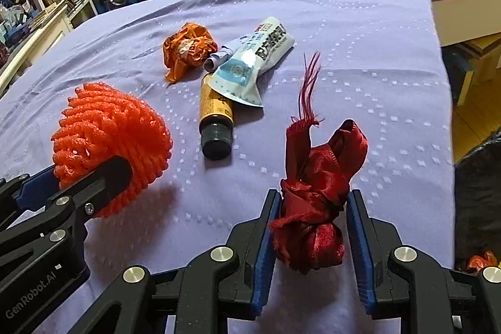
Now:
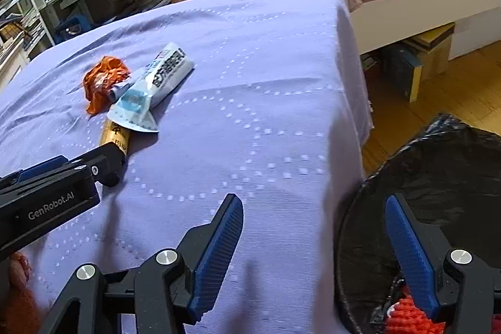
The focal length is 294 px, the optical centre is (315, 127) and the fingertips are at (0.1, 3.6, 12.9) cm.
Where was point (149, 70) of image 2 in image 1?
[251, 41]
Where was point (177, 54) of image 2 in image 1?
[279, 29]
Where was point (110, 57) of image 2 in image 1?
[194, 24]
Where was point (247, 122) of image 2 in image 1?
[370, 108]
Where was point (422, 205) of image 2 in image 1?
[484, 205]
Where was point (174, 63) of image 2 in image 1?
[276, 38]
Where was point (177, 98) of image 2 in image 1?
[280, 74]
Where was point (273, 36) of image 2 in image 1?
[377, 25]
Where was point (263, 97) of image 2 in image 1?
[381, 84]
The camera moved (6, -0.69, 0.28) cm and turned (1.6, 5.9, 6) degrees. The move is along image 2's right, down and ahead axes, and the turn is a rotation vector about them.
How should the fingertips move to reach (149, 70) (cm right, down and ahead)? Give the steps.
Match in image 1: (251, 41)
Lens distortion: too large to triangulate
Depth by eye ≈ 21.2 cm
Right of the camera ≈ -13.8 cm
Down from the camera ≈ -4.7 cm
From the fingertips = (right, down, depth) − fingertips = (-13.8, -4.7, 21.2) − (0.1, 3.6, 12.9) = (-13.9, -8.3, 8.3) cm
Would the fingertips close on that exact spot? no
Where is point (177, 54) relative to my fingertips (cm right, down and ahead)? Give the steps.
Match in image 1: (279, 29)
Lens distortion: too large to triangulate
Depth by eye ≈ 23.6 cm
Right of the camera ≈ -12.3 cm
Down from the camera ≈ -6.5 cm
From the fingertips = (right, down, depth) − fingertips = (-12.3, -6.5, 23.6) − (0.1, 3.6, 12.9) = (-12.4, -10.1, 10.7) cm
Would the fingertips close on that exact spot? no
